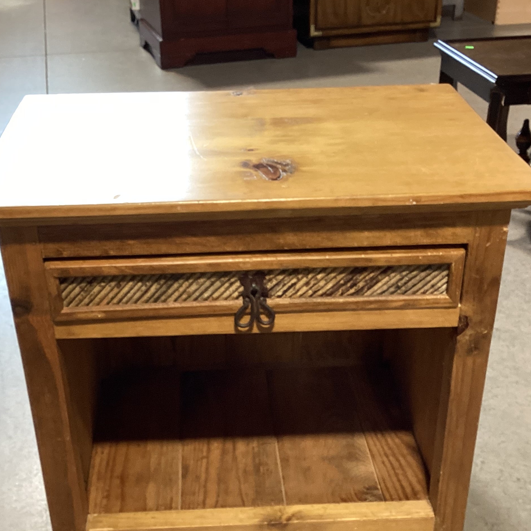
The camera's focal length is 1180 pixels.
est. distance the lower shelf plank seen at (257,528) to the drawer front panel seen at (273,282) (m)	0.4
the light wood nightstand camera depth (m)	1.5
the drawer front panel seen at (273,282) size along longest axis (m)	0.5
the black metal object depth (from camera) (m)	1.5
